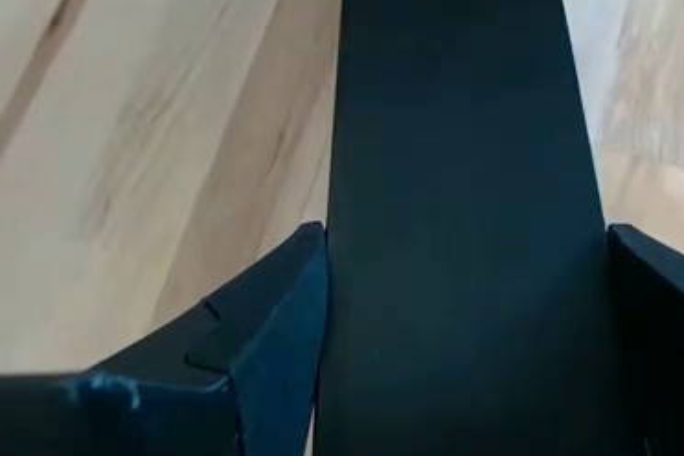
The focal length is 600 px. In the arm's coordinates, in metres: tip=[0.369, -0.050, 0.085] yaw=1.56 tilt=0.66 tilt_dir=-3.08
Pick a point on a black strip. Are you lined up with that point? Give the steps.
Black strip: pixel (471, 387)
Going straight down, the gripper lands at: (471, 255)
Offset right in the picture ≈ -0.001 m
Offset up in the picture ≈ -0.021 m
Picture right, in the arm's axes = (cos(yaw), sin(yaw)) = (cos(1.56), sin(1.56)) = (0.011, 1.000)
Picture up, in the arm's axes = (-sin(yaw), cos(yaw)) = (-1.000, 0.011)
Move = offset right * picture right + offset up * picture up = -0.001 * (0.011, 1.000) + (-0.021) * (-1.000, 0.011) = (0.021, -0.001) m
Target = tip + move = (0.369, -0.050) + (0.021, -0.001) = (0.390, -0.051) m
Distance to move = sqrt(0.021^2 + (-0.001)^2) = 0.021 m
Lined up (within 0.02 m)? 0.021 >= 0.02, so no
